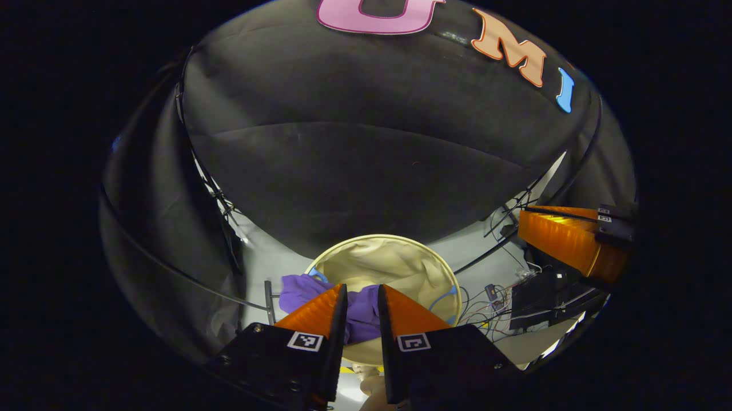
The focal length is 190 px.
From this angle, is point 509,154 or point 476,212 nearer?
point 509,154

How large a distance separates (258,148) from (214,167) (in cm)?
16.6

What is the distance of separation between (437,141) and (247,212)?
642 mm

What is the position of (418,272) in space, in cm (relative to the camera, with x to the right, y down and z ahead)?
(15.0, 21.0, 48.1)

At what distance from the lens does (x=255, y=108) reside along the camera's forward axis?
304mm

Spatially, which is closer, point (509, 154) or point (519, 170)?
point (509, 154)

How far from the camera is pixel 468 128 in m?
0.407

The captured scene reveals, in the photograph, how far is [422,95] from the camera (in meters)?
0.336

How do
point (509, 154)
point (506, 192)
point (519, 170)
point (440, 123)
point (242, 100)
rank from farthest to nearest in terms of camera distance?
point (506, 192), point (519, 170), point (509, 154), point (440, 123), point (242, 100)

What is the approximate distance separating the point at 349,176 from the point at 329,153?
0.311 ft

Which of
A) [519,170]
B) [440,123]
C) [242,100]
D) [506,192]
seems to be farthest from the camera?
[506,192]

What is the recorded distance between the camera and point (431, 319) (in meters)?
0.093

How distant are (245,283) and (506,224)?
5.652 ft

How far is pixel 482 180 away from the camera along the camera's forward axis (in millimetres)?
581

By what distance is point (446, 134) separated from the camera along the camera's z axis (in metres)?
0.422

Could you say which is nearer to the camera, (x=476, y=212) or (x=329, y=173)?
(x=329, y=173)

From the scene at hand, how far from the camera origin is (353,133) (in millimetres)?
400

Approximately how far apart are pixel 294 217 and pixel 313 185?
162mm

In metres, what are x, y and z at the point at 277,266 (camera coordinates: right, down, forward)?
(-0.388, 0.287, 0.693)

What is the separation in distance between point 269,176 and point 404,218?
1.631 ft

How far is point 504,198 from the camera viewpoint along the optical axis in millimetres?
691

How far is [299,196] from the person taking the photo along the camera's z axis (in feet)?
1.697

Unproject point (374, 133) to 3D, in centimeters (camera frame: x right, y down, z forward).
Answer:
(2.0, -20.7, 41.0)
